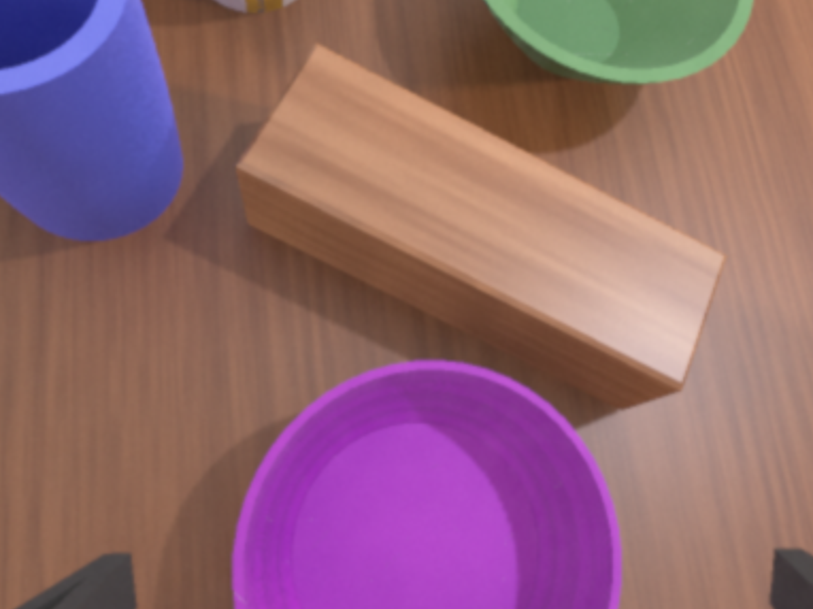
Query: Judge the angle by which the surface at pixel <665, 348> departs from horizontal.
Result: About 0°
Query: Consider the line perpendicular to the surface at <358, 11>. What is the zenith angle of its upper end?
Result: About 0°
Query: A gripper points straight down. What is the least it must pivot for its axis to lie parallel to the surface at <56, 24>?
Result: About 2°
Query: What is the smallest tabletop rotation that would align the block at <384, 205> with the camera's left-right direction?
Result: About 25°
